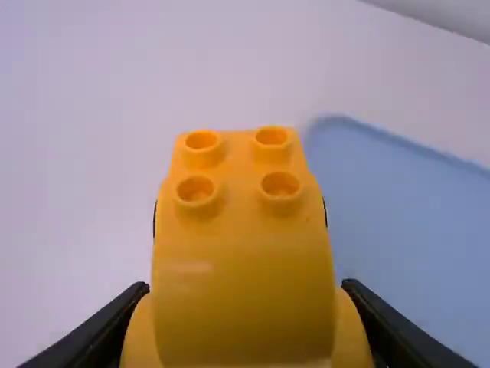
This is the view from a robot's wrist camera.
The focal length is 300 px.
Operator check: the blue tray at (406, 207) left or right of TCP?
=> right
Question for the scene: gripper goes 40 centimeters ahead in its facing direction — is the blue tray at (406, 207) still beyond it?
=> no
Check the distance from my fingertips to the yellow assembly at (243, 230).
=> 0.040 meters
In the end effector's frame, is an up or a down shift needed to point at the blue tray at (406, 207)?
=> down
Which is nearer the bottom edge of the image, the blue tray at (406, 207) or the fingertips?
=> the fingertips
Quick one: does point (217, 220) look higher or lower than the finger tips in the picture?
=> higher
